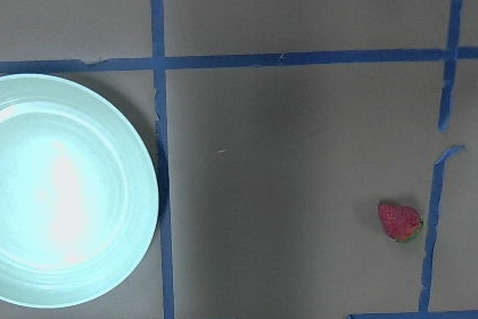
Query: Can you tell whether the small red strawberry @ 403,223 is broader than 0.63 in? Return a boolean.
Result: true
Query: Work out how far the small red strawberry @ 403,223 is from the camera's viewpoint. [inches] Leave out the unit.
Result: 17.8
